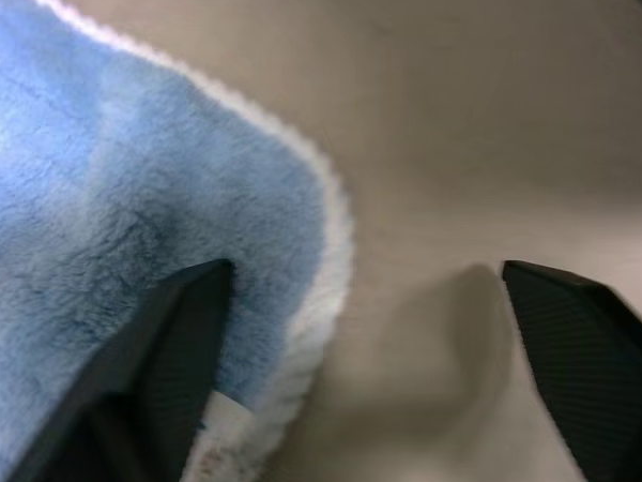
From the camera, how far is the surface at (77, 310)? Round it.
Maybe 4 inches.

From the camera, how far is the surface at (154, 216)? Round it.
Maybe 4 inches.

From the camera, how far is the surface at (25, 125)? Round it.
Maybe 4 inches.

